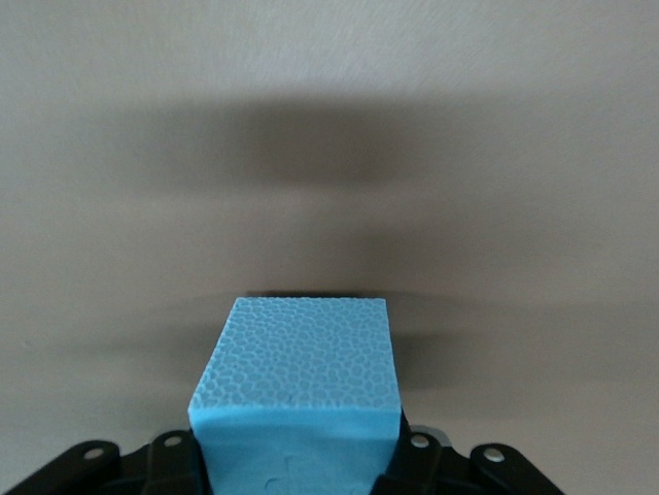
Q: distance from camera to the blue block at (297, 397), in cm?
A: It's roughly 11.0 centimeters from the lens.
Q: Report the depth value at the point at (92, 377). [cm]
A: 19.6 centimeters or so.
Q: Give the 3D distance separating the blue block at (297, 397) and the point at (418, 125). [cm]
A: My estimate is 10.2 centimeters.
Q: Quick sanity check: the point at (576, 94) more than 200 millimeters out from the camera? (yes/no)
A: No
